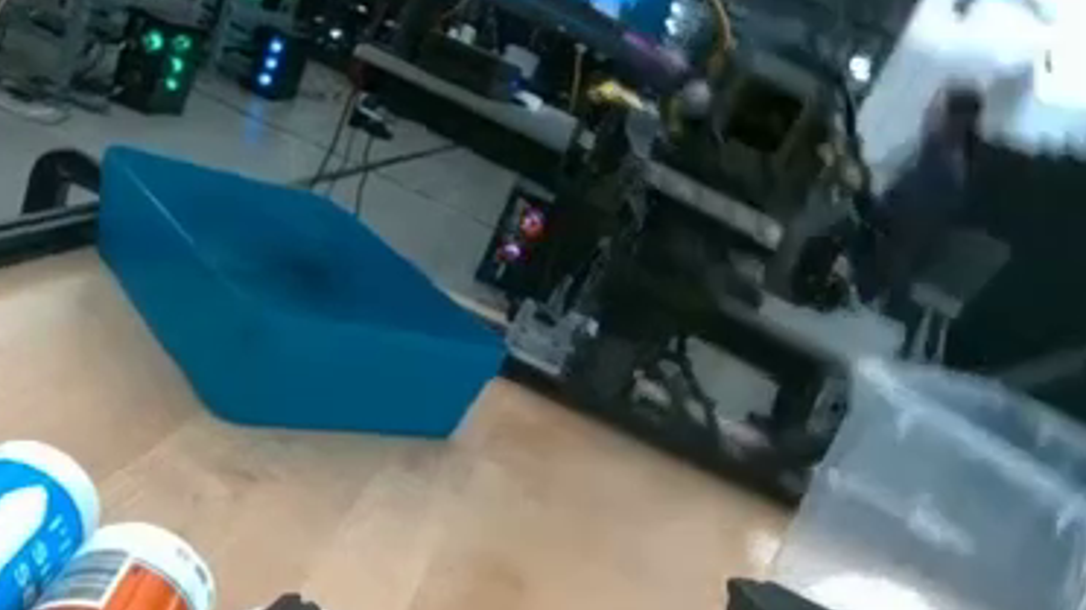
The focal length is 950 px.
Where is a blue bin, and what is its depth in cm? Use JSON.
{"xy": [313, 334], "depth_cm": 47.3}
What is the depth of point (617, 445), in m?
0.706
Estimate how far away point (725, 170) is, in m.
0.555
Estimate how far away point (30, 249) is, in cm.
57.6
